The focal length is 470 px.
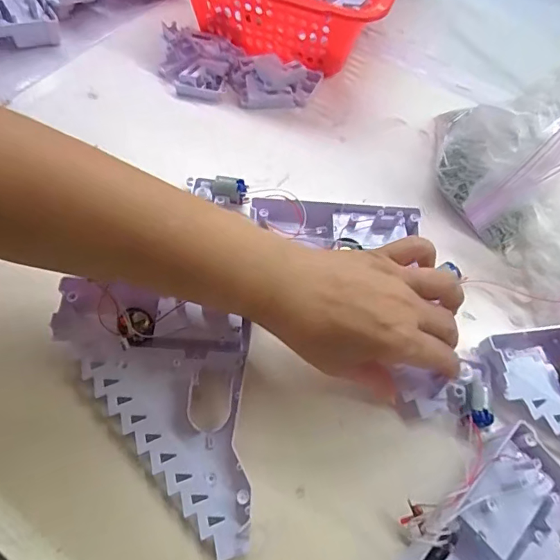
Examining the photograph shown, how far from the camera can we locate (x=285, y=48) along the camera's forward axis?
0.481 m

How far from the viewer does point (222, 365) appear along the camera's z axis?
0.322m

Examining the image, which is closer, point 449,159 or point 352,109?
point 449,159

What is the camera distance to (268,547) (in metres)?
0.285

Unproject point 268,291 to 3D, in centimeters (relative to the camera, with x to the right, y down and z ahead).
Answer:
(-0.7, 0.6, 26.5)

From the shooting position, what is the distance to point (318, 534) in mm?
292

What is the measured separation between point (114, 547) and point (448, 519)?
18.7cm

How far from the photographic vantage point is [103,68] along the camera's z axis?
47.1 centimetres

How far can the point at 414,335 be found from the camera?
277 mm

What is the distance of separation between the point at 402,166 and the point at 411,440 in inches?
9.65

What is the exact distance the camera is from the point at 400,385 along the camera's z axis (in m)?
0.331

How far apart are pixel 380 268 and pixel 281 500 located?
154 mm

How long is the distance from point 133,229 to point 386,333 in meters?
0.149

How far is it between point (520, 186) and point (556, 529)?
224 mm

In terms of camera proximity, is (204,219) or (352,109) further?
(352,109)

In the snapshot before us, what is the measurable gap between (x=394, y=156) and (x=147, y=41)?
29.5cm

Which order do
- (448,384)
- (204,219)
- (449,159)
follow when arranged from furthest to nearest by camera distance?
(449,159)
(448,384)
(204,219)

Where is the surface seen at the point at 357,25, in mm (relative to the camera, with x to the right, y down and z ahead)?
(70, -234, 421)

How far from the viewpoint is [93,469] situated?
0.290 m

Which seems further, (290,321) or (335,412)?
(335,412)

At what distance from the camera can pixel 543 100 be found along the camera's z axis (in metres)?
0.343

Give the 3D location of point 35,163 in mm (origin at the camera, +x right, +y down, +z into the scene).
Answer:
(-124, -59, 231)

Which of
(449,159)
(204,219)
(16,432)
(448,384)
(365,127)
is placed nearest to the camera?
(204,219)
